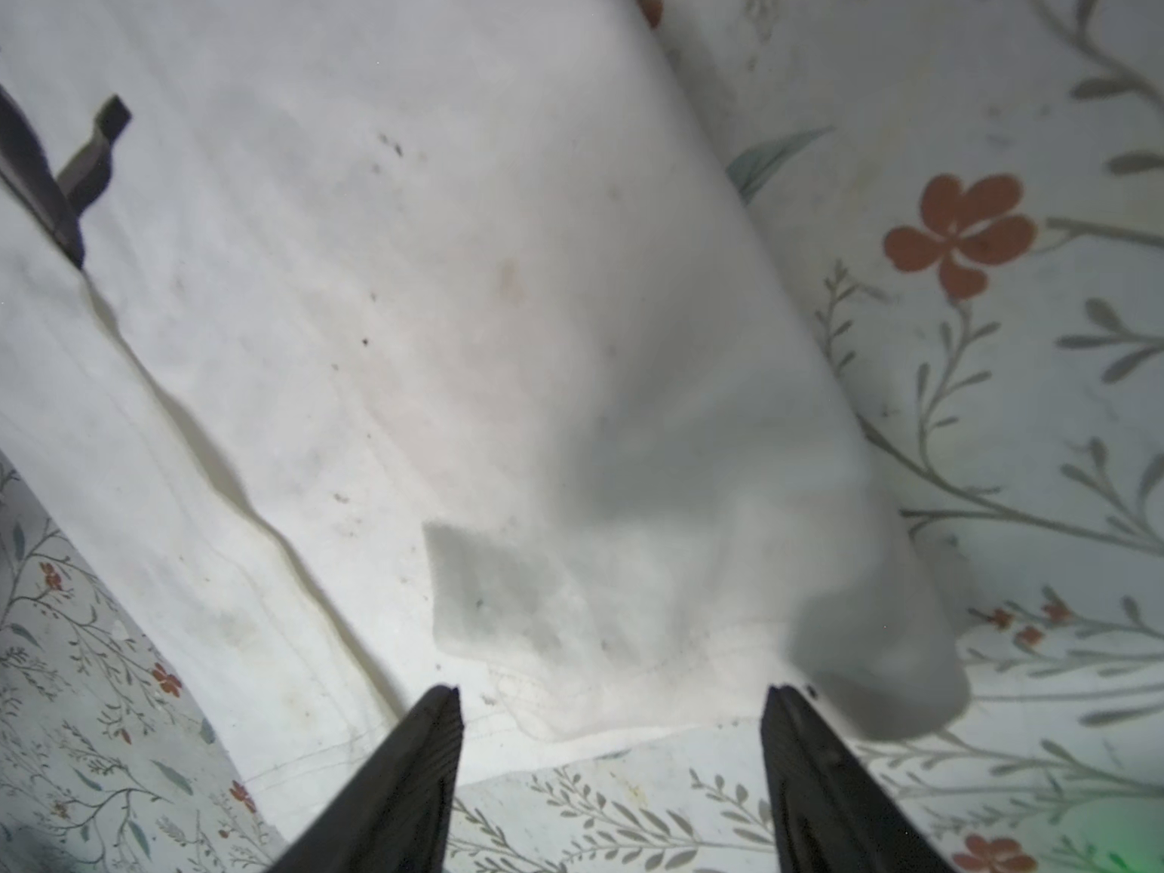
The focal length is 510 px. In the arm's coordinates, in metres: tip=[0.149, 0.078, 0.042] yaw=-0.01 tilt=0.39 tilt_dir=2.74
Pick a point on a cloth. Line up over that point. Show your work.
Cloth: pixel (422, 414)
Spot straight below the gripper: (644, 634)
Offset right in the picture ≈ -0.060 m
Offset up in the picture ≈ 0.039 m
Picture right, in the arm's axes = (cos(yaw), sin(yaw)) = (cos(-0.01), sin(-0.01)) = (1.000, -0.010)
Picture up, in the arm's axes = (-sin(yaw), cos(yaw)) = (0.010, 1.000)
Move = offset right * picture right + offset up * picture up = -0.060 * (1.000, -0.010) + 0.039 * (0.010, 1.000) = (-0.060, 0.040) m
Goal = tip + move = (0.149, 0.078) + (-0.060, 0.040) = (0.089, 0.118) m
Length of the move = sqrt((-0.060)^2 + 0.040^2) = 0.072 m
Lined up to begin with (within 0.02 m)? 0.072 >= 0.02, so no
